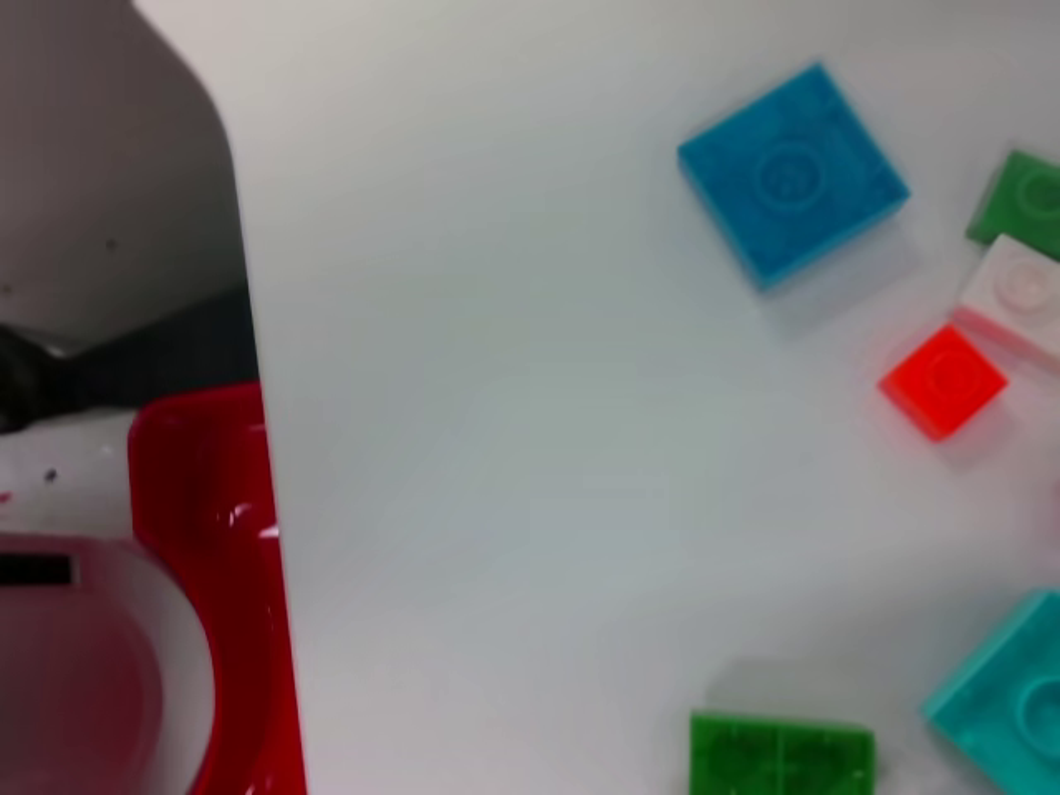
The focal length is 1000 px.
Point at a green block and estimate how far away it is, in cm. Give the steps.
Location: (746, 754)
Endpoints: (691, 753), (873, 753)
Size in the image = 873 - 691 = 182 px
Physical size ≈ 3.1 cm
Depth = focal length * physical size / size in the image = 1000 * 3.1 / 182 = 17.0 cm
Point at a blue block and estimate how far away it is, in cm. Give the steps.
Location: (792, 178)
Endpoints: (718, 221), (865, 129)
Size in the image = sqrt((865 - 718)^2 + (221 - 129)^2) = 173 px
Physical size ≈ 3.2 cm
Depth = focal length * physical size / size in the image = 1000 * 3.2 / 173 = 18.5 cm
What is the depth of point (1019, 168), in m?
0.190
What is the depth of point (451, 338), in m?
0.205
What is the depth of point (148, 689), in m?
0.598
